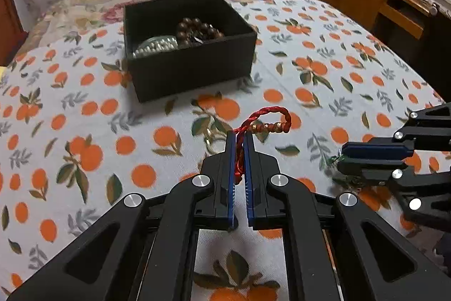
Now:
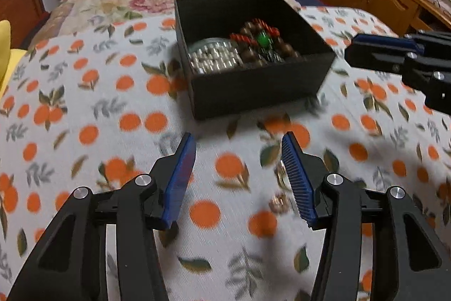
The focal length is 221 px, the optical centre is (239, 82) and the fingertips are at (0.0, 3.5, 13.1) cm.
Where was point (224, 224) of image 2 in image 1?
[159, 184]
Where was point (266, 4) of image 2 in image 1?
[202, 1]
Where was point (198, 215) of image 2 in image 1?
[137, 177]
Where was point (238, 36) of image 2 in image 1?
[178, 31]
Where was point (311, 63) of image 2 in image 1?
[232, 42]
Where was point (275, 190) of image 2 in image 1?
[204, 154]
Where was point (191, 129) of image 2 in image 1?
[136, 109]
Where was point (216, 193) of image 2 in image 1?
[153, 159]
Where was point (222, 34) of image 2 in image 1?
[168, 32]
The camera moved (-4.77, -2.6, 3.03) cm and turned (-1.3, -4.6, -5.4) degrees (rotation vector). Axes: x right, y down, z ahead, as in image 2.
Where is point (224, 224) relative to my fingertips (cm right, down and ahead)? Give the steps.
Match in image 1: (159, 184)
Lens distortion: too large to triangulate
Depth ≈ 12.7 cm
Right of the camera ≈ -1.0 cm
Down from the camera ≈ 9.7 cm
Offset = (right, down, depth) - fingertips = (-1.0, 9.7, 12.7) - (0.0, 3.5, 13.1) = (-1.0, 6.2, -0.4) cm
Between the fingers? no
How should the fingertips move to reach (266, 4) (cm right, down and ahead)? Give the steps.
Match in image 1: (202, 1)
Lens distortion: small
Corrected for the turn = (202, 1) rotated by (1.3, 4.6, 5.4) degrees = (228, -6)
Disparity in x = 228 - 266 = -38 px
Pixels from centre = 228 - 239 = -11 px
Depth = (focal length × move right - pixels from centre × move ahead) / disparity = (221 × (-4.77) - (-11) × 3.03) / (-38) = (-1054.17 - (-33.33)) / (-38) = -1020.84 / (-38) = 26.9 cm
Right of the camera ≈ 3.4 cm
Down from the camera ≈ -9.9 cm
Offset = (right, down, depth) - fingertips = (3.4, -9.9, 26.9) - (0.0, 3.5, 13.1) = (3.4, -13.4, 13.8) cm
Between the fingers? no
